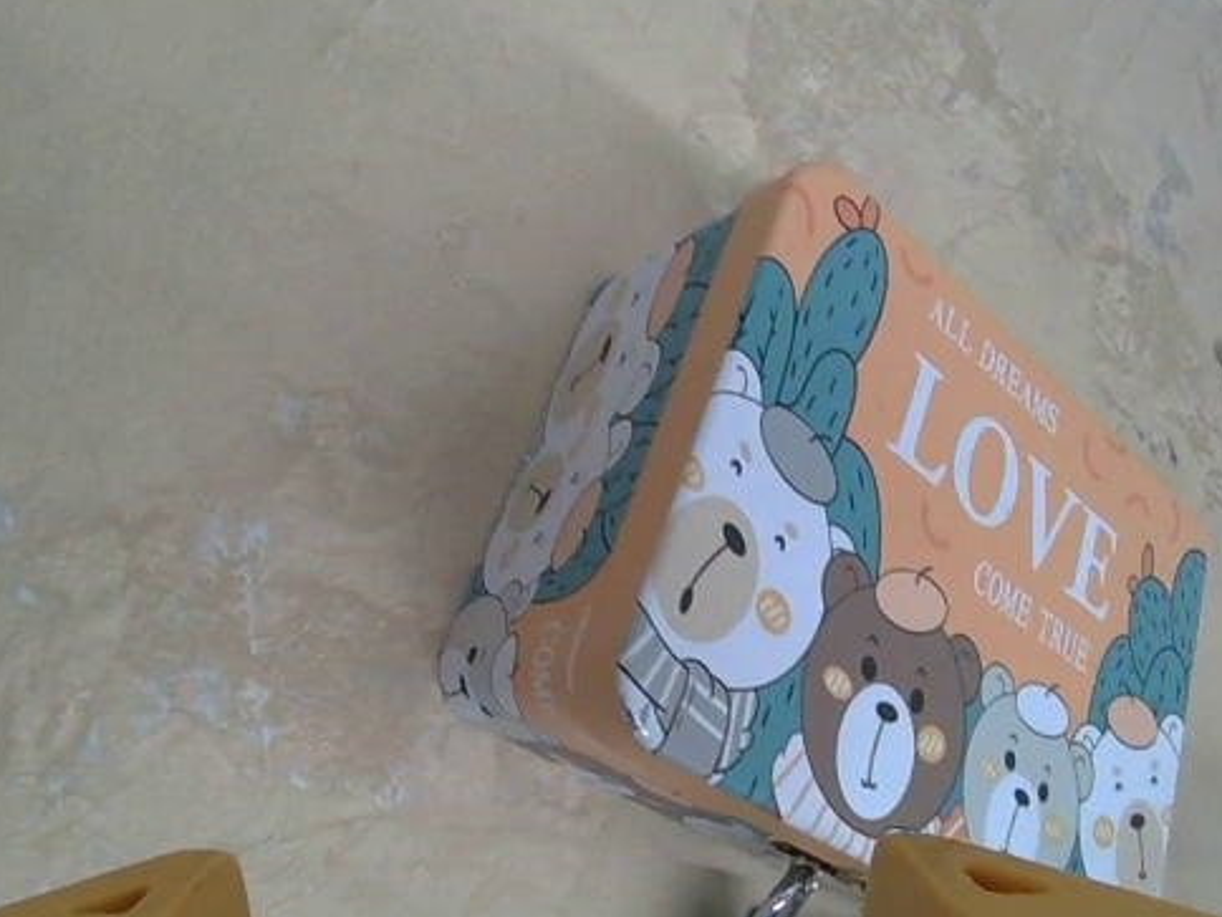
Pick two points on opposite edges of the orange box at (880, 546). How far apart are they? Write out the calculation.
Physical size ≈ 18.2 cm
Endpoints: (550, 404), (1188, 678)
Size in the image = √((1188 - 550)² + (678 - 404)²) = 694 px
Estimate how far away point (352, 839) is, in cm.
21.0
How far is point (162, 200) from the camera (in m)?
0.203
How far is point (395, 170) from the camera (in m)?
0.232
